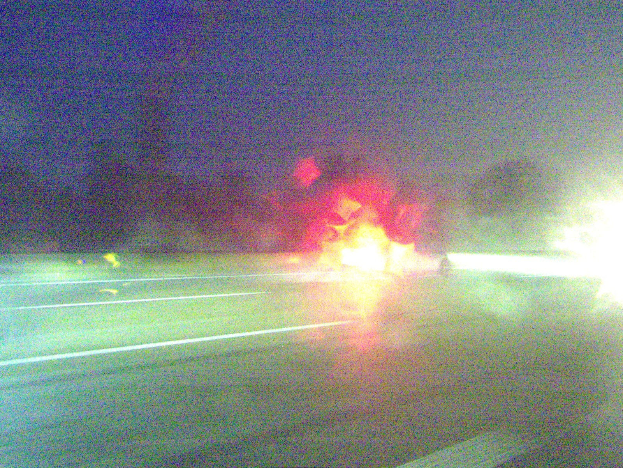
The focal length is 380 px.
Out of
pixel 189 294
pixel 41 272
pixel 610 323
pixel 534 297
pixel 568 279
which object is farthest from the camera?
pixel 568 279

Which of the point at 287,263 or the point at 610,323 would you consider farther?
the point at 287,263

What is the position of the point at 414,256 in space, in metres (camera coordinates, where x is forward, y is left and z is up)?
(14.76, -3.91, -0.83)

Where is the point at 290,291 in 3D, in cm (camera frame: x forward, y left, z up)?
(984, 56, -143)

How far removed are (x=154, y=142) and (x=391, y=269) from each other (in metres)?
10.0

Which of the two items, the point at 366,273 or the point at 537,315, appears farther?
the point at 366,273

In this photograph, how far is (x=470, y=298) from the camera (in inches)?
369

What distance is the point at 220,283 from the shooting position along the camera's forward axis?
10.6 meters

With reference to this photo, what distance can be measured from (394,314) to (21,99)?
6816 mm

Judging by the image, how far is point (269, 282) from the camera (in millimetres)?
11414

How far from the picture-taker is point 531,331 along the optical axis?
632 cm

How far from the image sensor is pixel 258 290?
9.65m

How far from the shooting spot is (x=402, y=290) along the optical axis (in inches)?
411

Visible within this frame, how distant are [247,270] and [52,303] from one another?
7.51 m

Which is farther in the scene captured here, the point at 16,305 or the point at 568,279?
the point at 568,279

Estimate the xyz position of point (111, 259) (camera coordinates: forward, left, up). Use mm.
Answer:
(12498, 6597, -816)

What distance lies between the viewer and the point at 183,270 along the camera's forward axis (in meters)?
13.5

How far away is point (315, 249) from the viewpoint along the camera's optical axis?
1324 centimetres

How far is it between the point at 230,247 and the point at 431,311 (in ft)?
38.3

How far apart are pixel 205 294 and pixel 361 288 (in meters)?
4.19

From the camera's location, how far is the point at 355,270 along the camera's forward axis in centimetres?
1325

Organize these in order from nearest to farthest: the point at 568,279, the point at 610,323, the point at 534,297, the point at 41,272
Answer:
the point at 610,323 < the point at 534,297 < the point at 41,272 < the point at 568,279

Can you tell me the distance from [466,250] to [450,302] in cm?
1445
